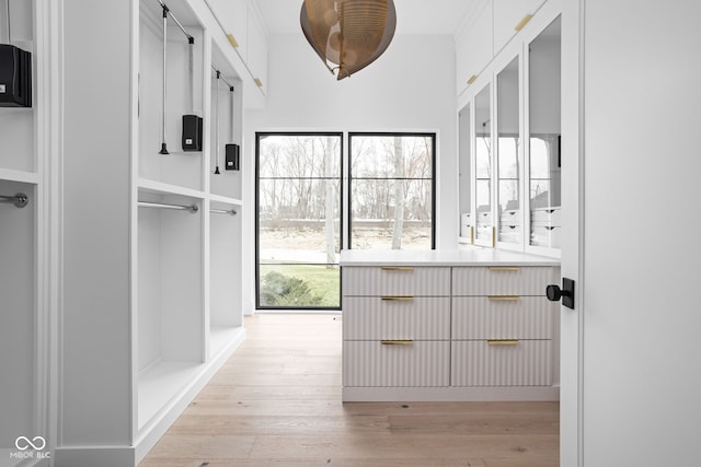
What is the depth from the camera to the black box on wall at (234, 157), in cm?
357.2
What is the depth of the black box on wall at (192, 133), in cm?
259.4
